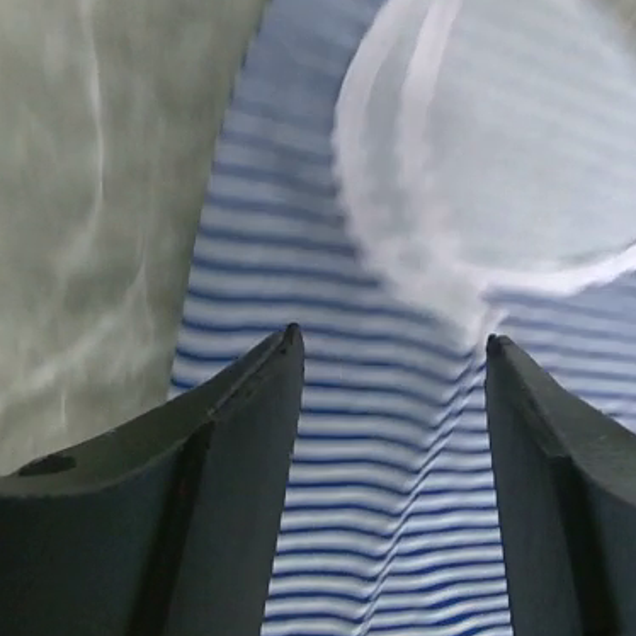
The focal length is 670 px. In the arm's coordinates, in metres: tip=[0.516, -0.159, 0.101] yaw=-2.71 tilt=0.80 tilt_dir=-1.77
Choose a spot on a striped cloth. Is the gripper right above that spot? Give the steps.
Striped cloth: at (390, 570)
Where the gripper would land: (272, 264)
Gap right in the image ≈ 0.047 m
Gap up in the image ≈ -0.142 m
Image right, in the arm's axes = (cos(yaw), sin(yaw)) = (cos(-2.71), sin(-2.71)) = (-0.908, -0.418)
Image up, in the arm's axes = (-sin(yaw), cos(yaw)) = (0.418, -0.908)
Move = gap right · image right + gap up · image up = 0.047 · (-0.908, -0.418) + (-0.142) · (0.418, -0.908) = (-0.102, 0.109) m
Goal = tip + move = (0.516, -0.159) + (-0.102, 0.109) = (0.414, -0.050) m
Length of the move = √((-0.102)² + 0.109²) = 0.149 m
Lined up (within 0.02 m)? 0.149 ≥ 0.02, so no
